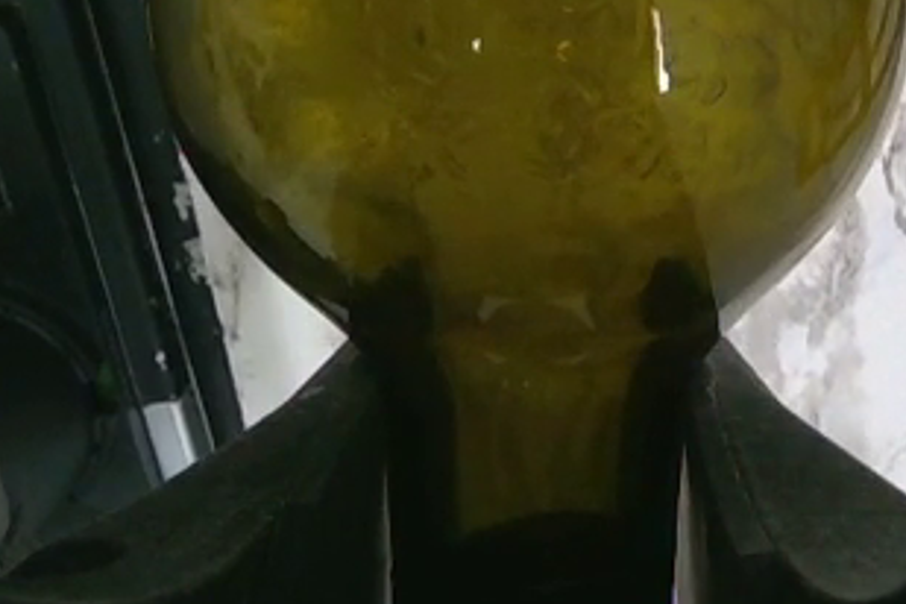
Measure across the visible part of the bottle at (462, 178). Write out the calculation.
Physical span ≈ 5.9 cm
Edges: (203, 178), (854, 178)
Span in pixels = 854 - 203 = 651 px
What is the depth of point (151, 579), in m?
0.07
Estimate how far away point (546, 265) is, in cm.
9.4
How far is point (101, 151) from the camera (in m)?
0.29
